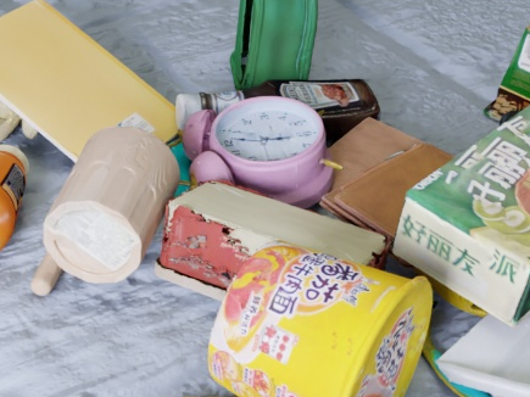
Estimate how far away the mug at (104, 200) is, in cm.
88.6
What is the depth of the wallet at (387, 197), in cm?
93.8
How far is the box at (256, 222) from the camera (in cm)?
87.1
